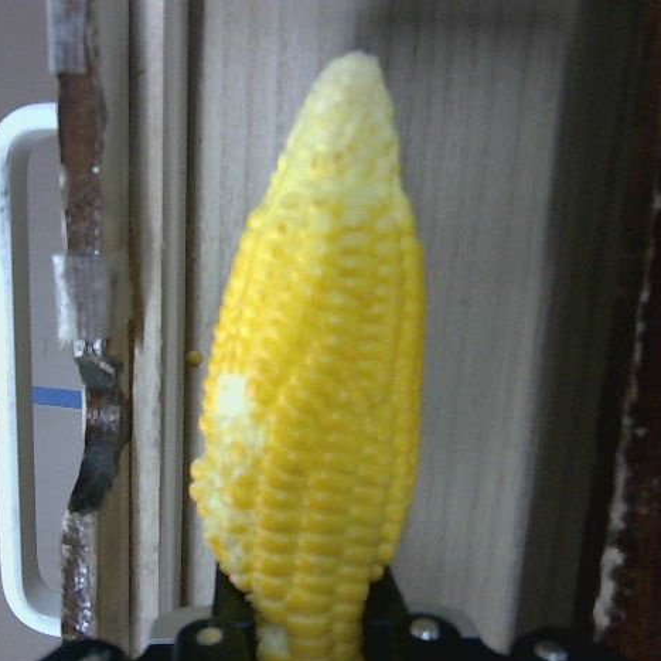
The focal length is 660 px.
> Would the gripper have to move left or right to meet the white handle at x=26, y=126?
For the white handle at x=26, y=126, it's left.
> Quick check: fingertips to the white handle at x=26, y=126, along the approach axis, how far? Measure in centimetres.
Roughly 3.8 cm.
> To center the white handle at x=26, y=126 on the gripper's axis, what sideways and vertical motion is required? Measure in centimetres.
It's 7.5 cm left and 11.5 cm up.
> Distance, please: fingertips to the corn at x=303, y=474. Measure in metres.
About 0.051 m straight-line.
